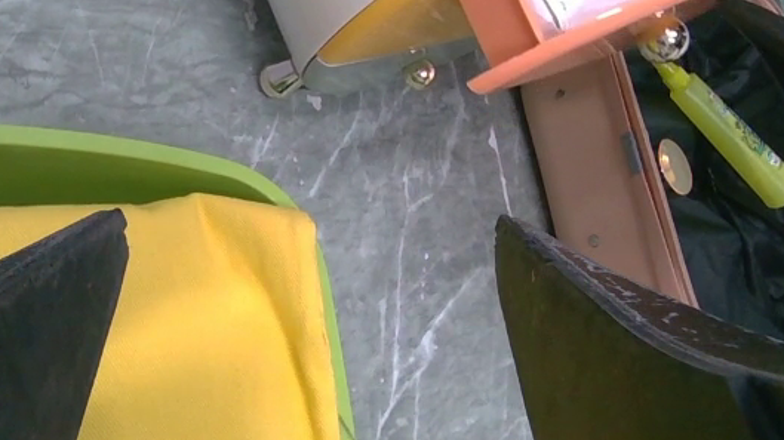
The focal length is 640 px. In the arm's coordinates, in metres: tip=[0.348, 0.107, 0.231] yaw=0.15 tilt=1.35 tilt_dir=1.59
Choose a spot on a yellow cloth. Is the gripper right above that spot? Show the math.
Yellow cloth: pixel (211, 425)
Spot straight below the gripper: (134, 315)
Offset right in the picture: about 0.037 m
Offset up in the picture: about -0.041 m
Picture right, in the arm's axes = (cos(yaw), sin(yaw)) = (cos(0.15), sin(0.15)) = (0.989, 0.149)
Picture up, in the arm's axes = (-sin(yaw), cos(yaw)) = (-0.149, 0.989)
Move = offset right * picture right + offset up * picture up = 0.037 * (0.989, 0.149) + (-0.041) * (-0.149, 0.989) = (0.043, -0.035) m
New position = tip + move = (0.348, 0.107) + (0.043, -0.035) = (0.391, 0.072) m
Distance to move = sqrt(0.043^2 + (-0.035)^2) = 0.055 m
Lined up (within 0.02 m)? 0.055 >= 0.02, so no
